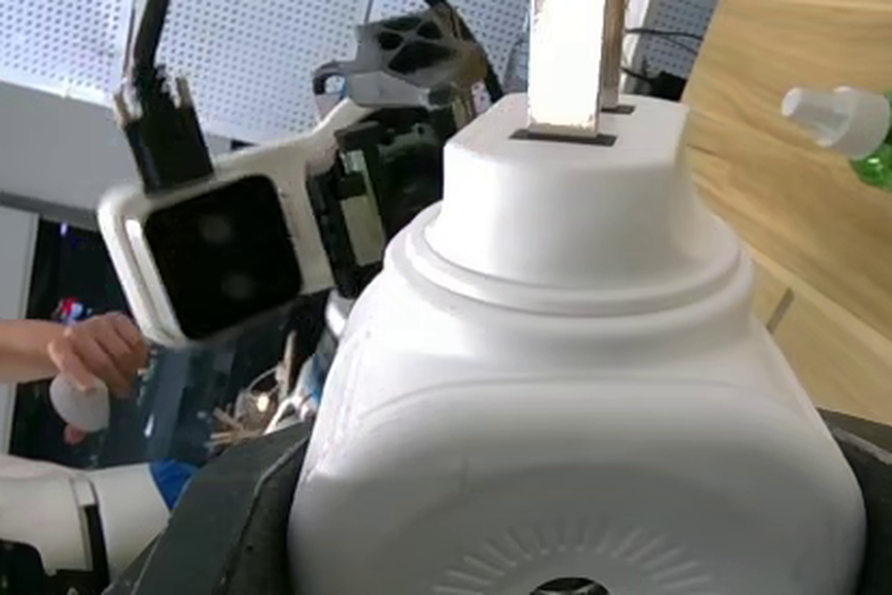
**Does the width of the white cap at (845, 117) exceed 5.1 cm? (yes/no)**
No

